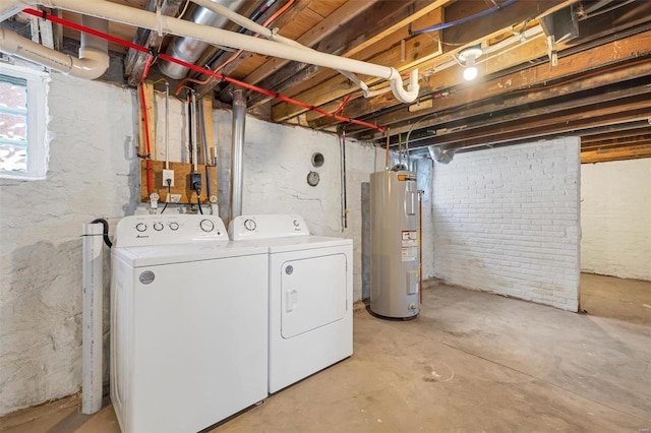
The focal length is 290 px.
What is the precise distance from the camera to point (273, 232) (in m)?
2.38

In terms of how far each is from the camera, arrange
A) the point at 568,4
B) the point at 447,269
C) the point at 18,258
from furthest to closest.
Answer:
1. the point at 447,269
2. the point at 18,258
3. the point at 568,4

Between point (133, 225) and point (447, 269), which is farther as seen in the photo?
point (447, 269)

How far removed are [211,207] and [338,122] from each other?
5.11 feet

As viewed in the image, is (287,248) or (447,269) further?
(447,269)

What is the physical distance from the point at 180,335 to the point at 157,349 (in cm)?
11

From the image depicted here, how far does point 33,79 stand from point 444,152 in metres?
4.09

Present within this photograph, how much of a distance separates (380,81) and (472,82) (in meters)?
0.67

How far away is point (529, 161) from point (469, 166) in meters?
0.74

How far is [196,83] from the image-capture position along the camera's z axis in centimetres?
214

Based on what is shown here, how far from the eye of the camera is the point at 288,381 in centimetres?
187

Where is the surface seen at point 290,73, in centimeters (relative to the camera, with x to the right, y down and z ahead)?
(-23, -95, 194)

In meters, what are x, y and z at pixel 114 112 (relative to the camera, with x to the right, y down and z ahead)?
(-1.40, -0.69, 1.94)

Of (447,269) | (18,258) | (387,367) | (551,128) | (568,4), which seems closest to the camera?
(568,4)

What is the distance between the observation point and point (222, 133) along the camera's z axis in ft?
7.95

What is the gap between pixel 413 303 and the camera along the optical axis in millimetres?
3053

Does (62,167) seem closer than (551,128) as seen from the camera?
Yes

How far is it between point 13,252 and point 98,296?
19.7 inches

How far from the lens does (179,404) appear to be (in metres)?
1.44

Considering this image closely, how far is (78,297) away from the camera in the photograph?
1.81m

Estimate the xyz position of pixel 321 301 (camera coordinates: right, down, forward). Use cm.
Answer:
(-2, 59, 204)

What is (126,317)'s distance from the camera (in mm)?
1413

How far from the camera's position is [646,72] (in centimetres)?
180
